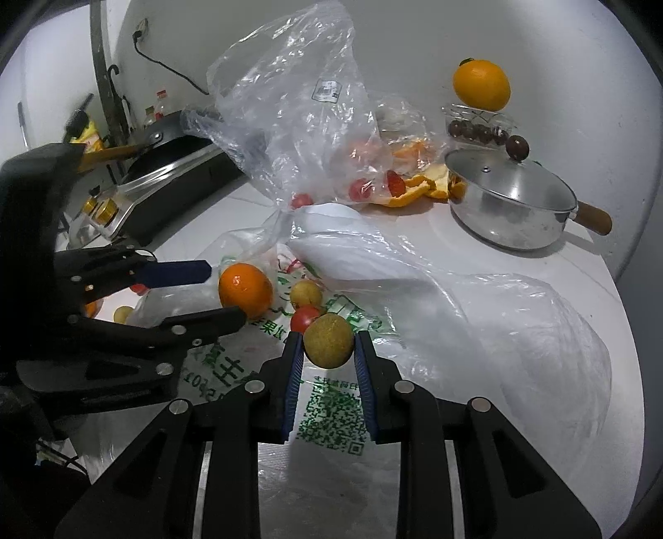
**What's the distance from my viewpoint to the lidded steel pot at (512, 207)? Use inches.**
7.2 inches

**How far into the scene is the round dull yellow-green fruit at (328, 341), counting from the camera? Use inches.**
4.4 inches

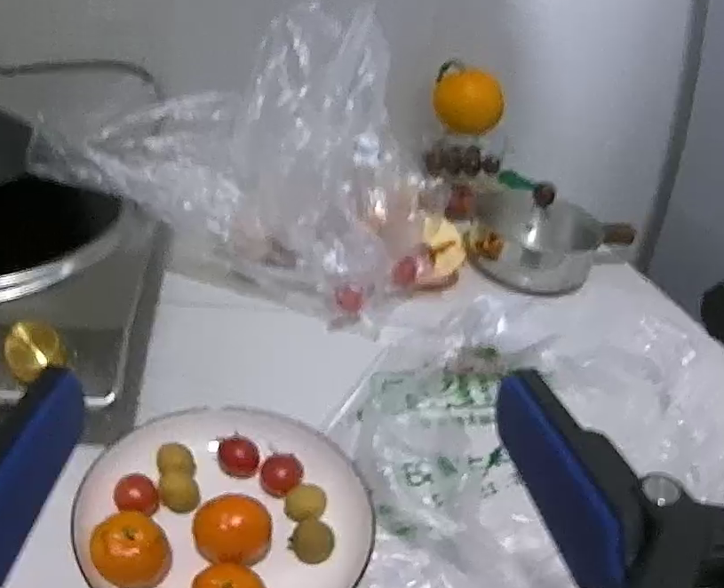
**What's the distance from my viewpoint to the surface at (226, 249)? Use inches.**
20.2 inches

**How far into the scene is the surface at (675, 3), counting from the camera? Use inches.**
31.9 inches

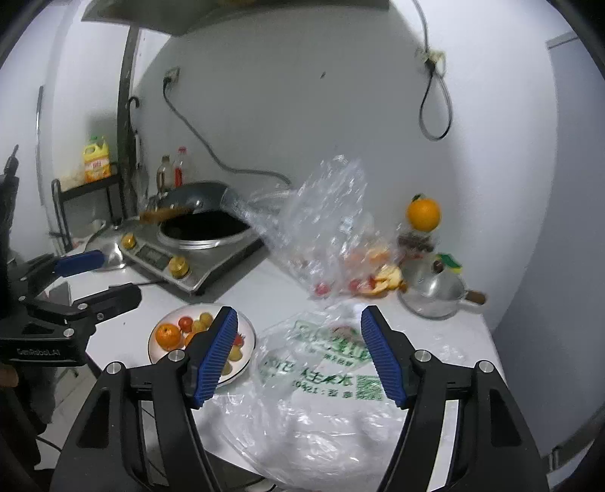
**What's the distance from my viewpoint to the flat thin bag at (324, 363)? Use inches.**
13.2 inches

**How far into the scene is the surface at (289, 224), counting from the camera? Use inches.**
18.3 inches

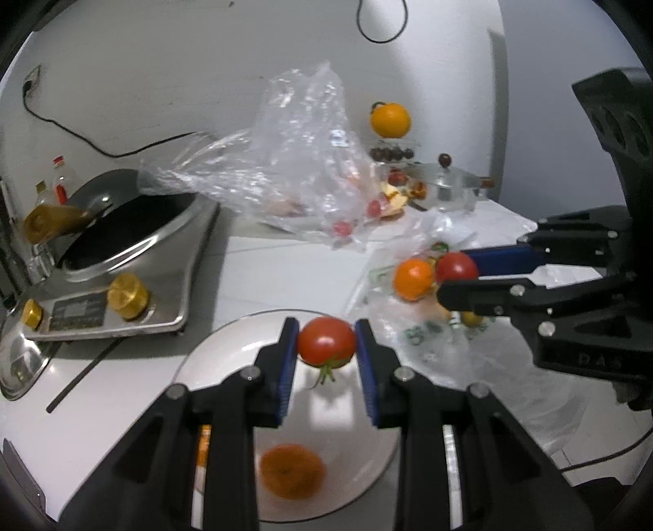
**What's the distance from my viewpoint to the surface at (352, 390)? Use inches.**
7.1 inches

**How far into the scene is the plate at (229, 347), counting from the camera? Use inches.**
8.0 inches

